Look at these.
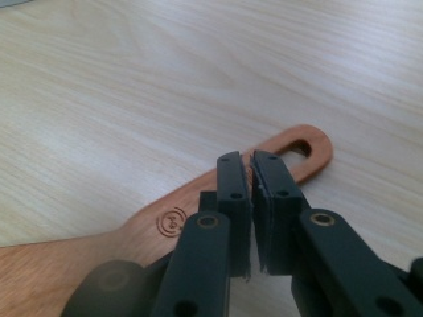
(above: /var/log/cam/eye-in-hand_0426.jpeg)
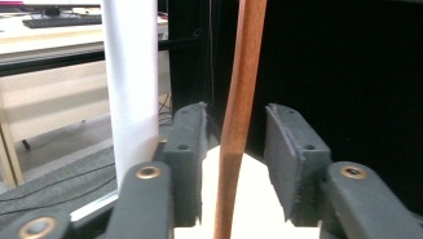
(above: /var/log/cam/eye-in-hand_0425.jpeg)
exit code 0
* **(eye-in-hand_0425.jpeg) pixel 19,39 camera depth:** 114.0 centimeters
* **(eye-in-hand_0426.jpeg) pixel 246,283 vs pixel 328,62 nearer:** Pixel 246,283
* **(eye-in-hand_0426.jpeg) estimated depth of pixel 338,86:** 15.2 centimeters
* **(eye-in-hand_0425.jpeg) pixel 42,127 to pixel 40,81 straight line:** 23.0 centimeters
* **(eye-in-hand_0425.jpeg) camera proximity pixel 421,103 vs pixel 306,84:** Pixel 421,103
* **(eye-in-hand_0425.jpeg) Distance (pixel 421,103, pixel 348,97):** 24.5 centimeters
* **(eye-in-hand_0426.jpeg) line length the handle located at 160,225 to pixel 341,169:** 8.6 centimeters
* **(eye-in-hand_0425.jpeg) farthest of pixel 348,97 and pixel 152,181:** Pixel 348,97
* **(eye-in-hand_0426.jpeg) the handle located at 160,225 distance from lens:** 9.3 centimeters
